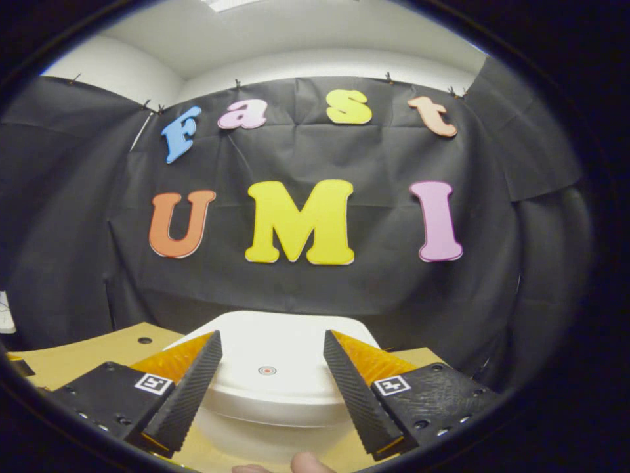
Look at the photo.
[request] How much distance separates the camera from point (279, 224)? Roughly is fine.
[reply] 68 cm from the camera.
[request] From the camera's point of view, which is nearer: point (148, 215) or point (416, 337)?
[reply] point (416, 337)
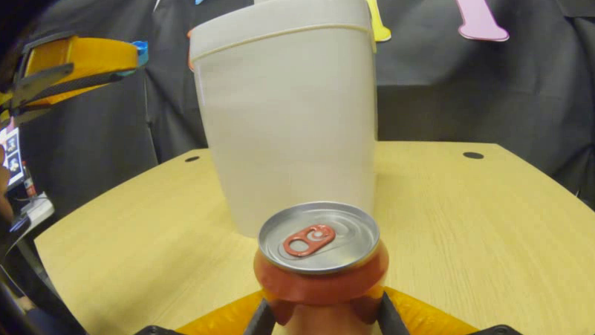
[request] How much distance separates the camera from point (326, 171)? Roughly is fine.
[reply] 23 cm from the camera.
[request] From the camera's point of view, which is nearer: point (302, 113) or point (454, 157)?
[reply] point (302, 113)
